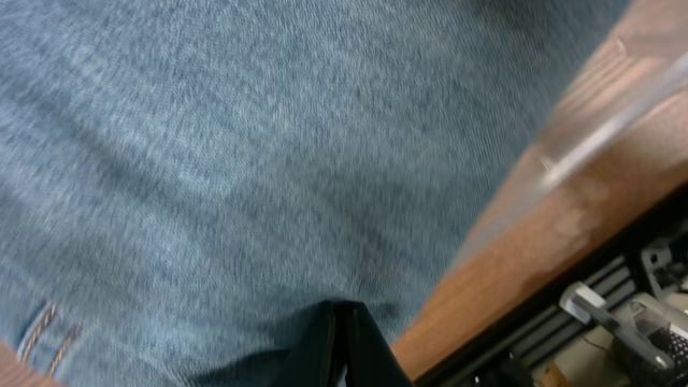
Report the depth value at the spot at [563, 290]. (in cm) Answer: Its depth is about 29.5 cm.
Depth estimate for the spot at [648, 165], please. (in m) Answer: Close to 0.280 m.
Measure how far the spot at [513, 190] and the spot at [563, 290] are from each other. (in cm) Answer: Just about 10.9 cm.
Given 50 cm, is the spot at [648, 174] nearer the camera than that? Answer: yep
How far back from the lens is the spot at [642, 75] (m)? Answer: 0.251 m, roughly.
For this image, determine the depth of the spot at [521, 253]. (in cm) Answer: Looks like 28.5 cm.
